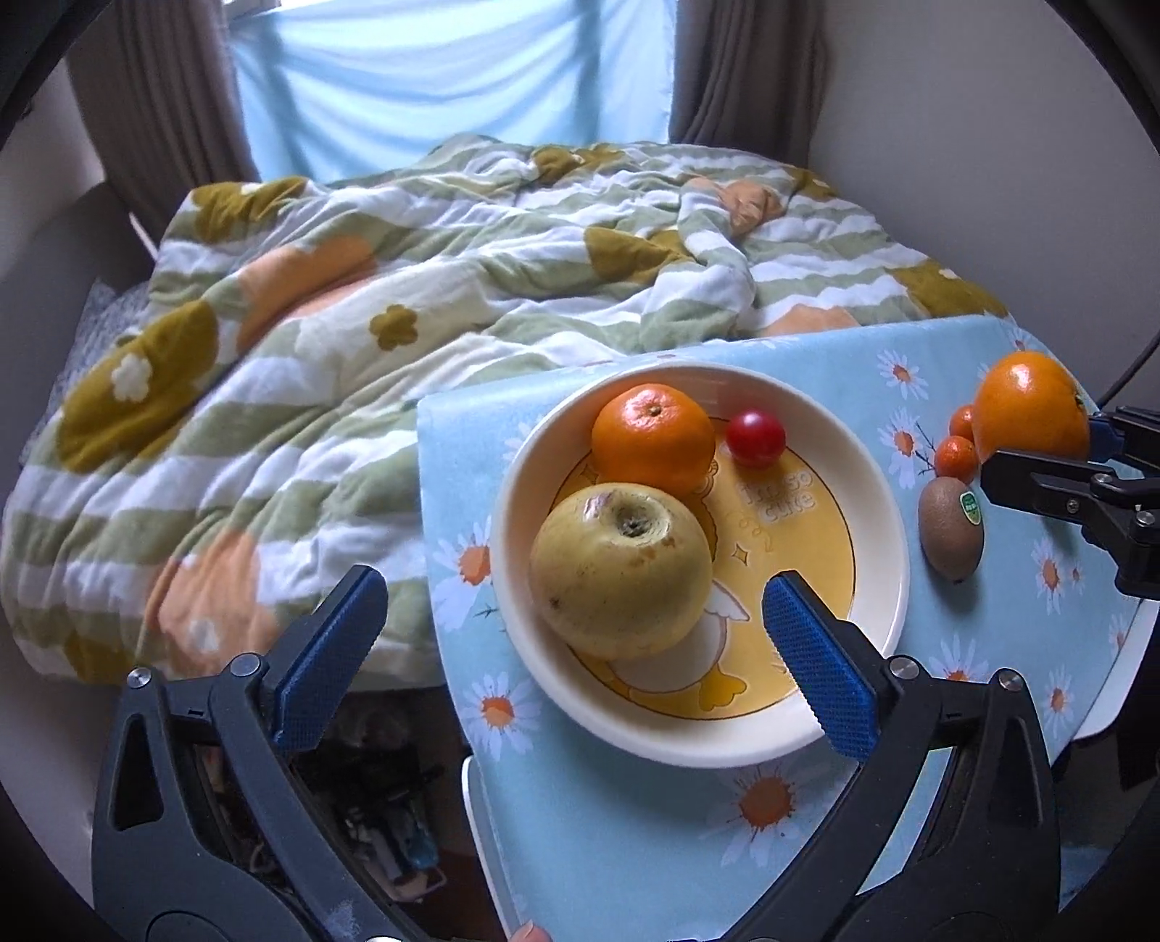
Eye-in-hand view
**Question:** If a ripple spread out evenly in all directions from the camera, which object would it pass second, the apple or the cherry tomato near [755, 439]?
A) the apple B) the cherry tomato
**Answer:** B

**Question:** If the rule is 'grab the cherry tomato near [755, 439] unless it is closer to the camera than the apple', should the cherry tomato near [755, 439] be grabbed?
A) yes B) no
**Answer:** A

